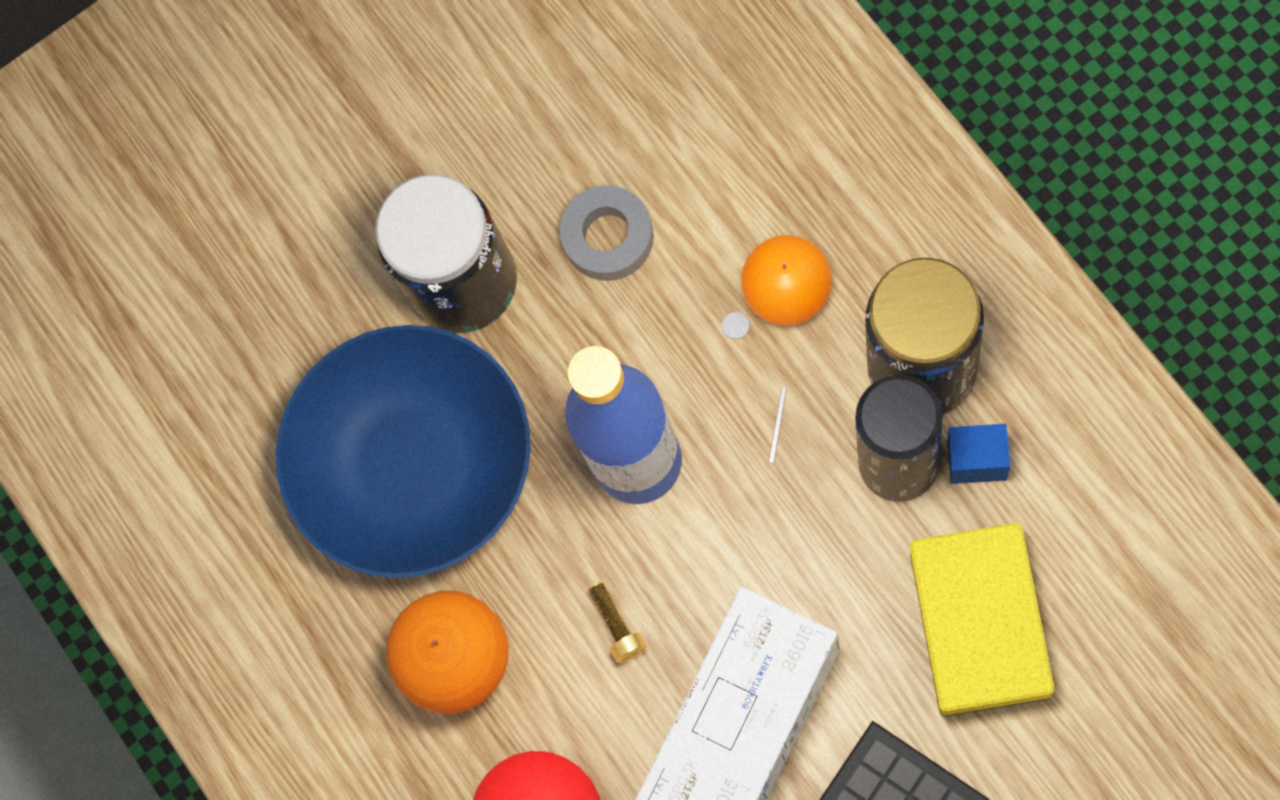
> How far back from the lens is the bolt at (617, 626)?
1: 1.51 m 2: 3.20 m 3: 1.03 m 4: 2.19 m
1
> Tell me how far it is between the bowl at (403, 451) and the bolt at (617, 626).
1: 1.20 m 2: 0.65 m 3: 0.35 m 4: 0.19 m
4
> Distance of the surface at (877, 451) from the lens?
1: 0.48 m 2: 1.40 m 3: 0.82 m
2
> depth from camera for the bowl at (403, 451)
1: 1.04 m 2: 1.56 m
2
